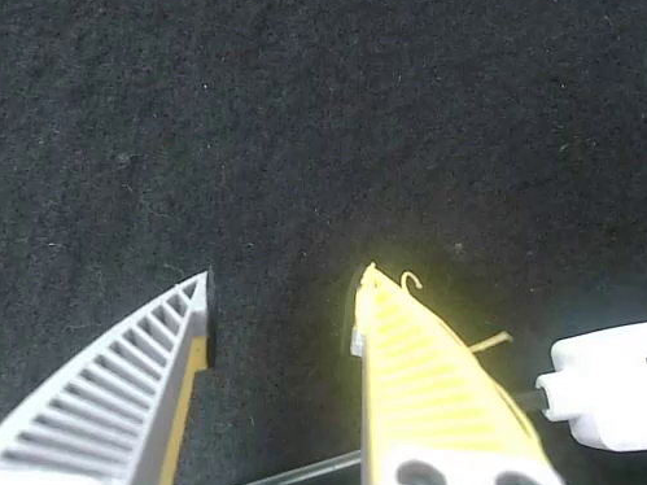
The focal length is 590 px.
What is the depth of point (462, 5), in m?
0.198
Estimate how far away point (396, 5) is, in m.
0.199
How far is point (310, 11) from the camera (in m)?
0.199
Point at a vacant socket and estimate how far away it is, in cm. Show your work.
Position in the image: (634, 378)
Endpoints: (616, 328), (631, 451)
Size in the image = √((631 − 616)² + (451 − 328)²) = 124 px
Actual size ≈ 2.9 cm
Depth = focal length × actual size / size in the image = 590 × 2.9 / 124 = 13.8 cm
